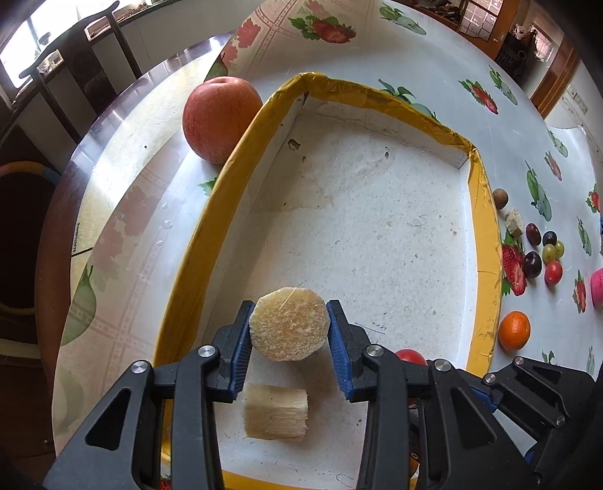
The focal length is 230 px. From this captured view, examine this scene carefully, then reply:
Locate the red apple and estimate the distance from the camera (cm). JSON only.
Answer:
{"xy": [221, 118], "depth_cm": 13.8}

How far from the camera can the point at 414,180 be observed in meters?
0.180

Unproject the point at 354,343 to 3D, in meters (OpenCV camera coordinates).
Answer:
(0.025, 0.037, 0.082)

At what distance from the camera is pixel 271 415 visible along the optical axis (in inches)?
3.67

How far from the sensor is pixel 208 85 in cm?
13.3

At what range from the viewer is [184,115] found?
14.0cm

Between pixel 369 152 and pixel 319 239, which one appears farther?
pixel 369 152

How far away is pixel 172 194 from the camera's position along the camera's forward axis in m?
0.171

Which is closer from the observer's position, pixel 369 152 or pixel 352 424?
pixel 352 424

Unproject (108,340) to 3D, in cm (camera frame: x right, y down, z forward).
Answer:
(-12.1, 6.2, 11.0)

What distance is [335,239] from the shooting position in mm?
160

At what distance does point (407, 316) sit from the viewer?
14.1 cm

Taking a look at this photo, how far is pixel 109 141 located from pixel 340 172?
34.8 centimetres

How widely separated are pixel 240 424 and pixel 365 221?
0.547ft

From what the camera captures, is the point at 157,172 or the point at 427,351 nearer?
the point at 427,351

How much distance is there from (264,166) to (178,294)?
109 mm

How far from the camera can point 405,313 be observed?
14.2 cm

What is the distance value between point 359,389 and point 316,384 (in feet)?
0.243
